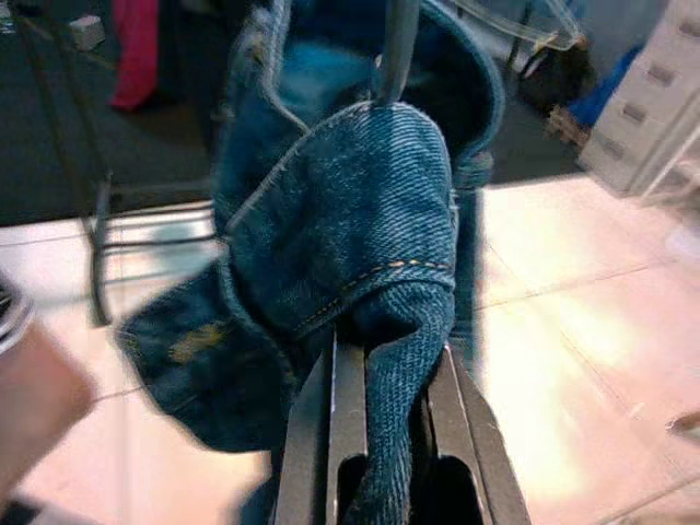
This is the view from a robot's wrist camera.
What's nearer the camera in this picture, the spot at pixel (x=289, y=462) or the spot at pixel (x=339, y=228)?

the spot at pixel (x=289, y=462)

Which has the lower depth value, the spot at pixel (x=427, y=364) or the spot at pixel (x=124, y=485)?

the spot at pixel (x=427, y=364)

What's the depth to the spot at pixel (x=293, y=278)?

roughly 0.113 m

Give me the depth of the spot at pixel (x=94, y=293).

roughly 1.015 m

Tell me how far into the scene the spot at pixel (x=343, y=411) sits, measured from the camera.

roughly 0.070 m

